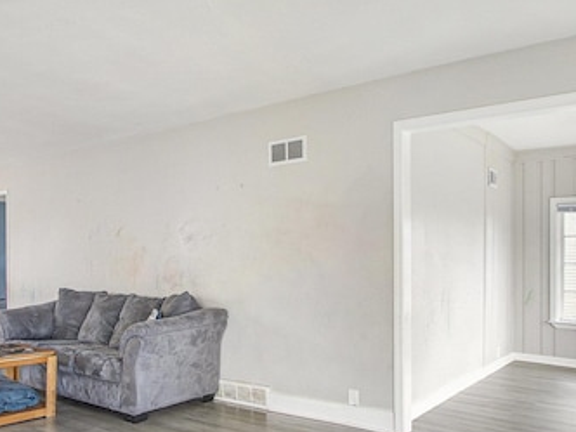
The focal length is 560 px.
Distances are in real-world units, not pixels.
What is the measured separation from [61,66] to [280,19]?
5.22 ft

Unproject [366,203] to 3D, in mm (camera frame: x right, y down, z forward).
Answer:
(566, -83, 4285)

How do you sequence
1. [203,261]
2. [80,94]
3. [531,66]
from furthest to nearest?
1. [203,261]
2. [80,94]
3. [531,66]

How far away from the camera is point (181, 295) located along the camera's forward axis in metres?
4.94

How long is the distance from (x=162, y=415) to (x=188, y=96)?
8.38 feet

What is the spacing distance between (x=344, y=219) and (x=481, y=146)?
2.55m

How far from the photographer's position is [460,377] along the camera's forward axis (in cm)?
549

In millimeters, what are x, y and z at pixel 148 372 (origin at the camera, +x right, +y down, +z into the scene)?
(-1066, 1191, 4139)

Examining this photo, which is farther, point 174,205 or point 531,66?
point 174,205

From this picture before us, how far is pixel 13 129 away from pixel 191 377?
306cm

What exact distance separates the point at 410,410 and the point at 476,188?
2788 millimetres

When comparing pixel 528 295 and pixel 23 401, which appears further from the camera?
pixel 528 295

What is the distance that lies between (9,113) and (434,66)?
11.6 ft

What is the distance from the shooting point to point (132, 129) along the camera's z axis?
5498mm

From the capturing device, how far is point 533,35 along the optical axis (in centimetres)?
352

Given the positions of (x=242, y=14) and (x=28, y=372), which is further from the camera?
(x=28, y=372)

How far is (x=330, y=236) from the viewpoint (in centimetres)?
443

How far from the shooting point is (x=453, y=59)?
3.89m

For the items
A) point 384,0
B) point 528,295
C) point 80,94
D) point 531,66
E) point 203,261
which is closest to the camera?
point 384,0

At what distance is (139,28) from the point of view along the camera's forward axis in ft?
10.4

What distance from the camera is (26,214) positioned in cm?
684

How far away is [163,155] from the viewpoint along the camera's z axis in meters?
5.51

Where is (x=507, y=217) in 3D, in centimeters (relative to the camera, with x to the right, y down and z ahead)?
(264, 4, 729)
